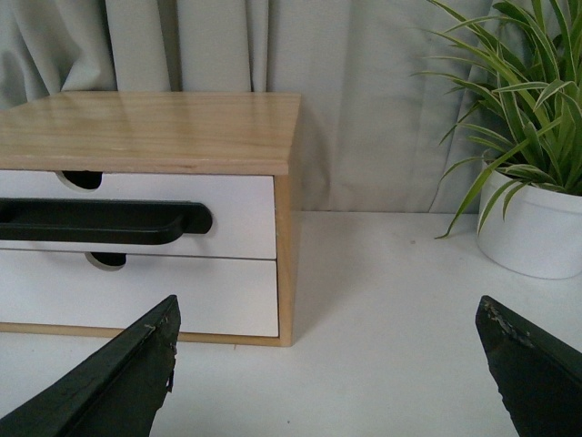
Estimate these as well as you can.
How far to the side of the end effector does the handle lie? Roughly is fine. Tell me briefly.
Roughly 0.15 m left.
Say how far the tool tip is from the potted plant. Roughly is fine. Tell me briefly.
0.44 m, roughly.
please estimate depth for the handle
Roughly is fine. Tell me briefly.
About 0.30 m from the camera.
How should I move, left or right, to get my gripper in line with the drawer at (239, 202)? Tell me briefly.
That's left.
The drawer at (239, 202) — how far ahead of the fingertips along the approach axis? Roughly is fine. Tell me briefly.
About 0.19 m.
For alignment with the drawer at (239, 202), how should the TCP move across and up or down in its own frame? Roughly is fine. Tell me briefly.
The gripper should go 0.05 m left and 0.06 m down.
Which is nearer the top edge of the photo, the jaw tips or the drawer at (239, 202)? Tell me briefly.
The drawer at (239, 202) is closer to the top edge than the jaw tips.
